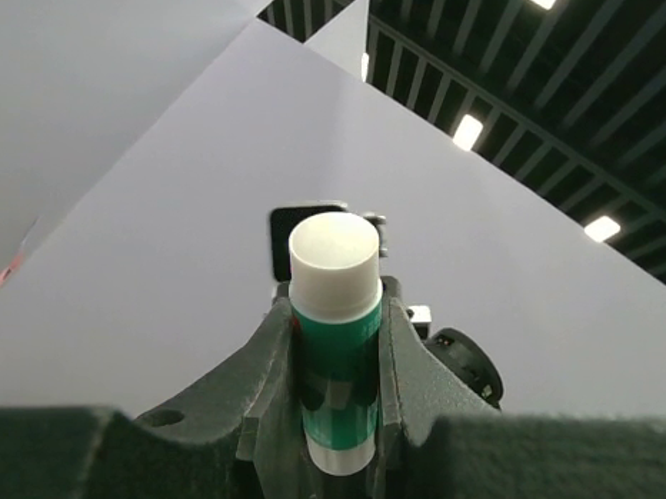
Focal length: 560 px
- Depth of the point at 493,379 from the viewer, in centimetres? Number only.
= 32.6
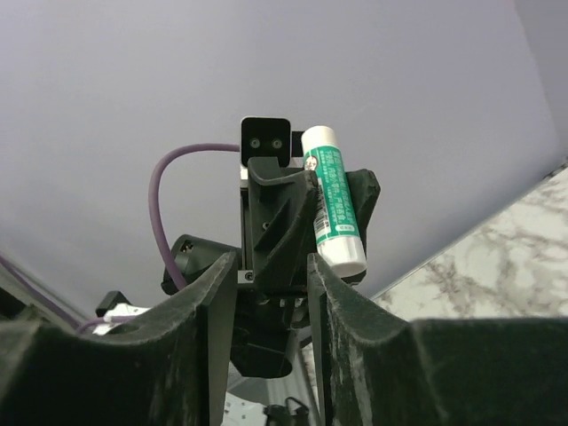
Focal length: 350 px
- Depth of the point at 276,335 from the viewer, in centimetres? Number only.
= 31.4
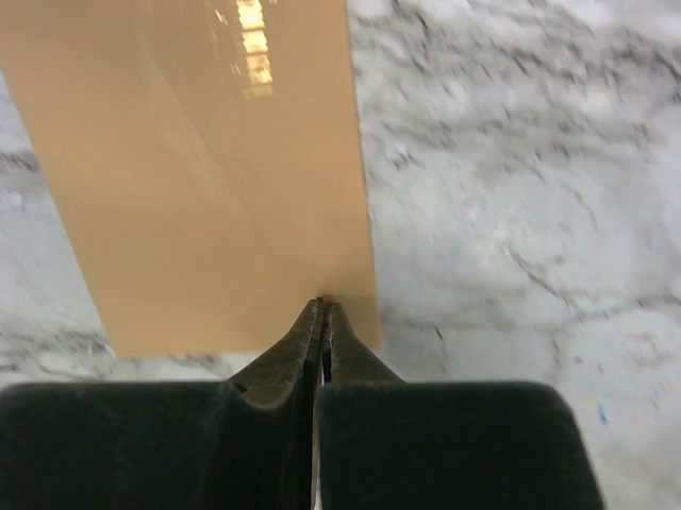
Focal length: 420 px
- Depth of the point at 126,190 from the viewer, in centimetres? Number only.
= 14.4
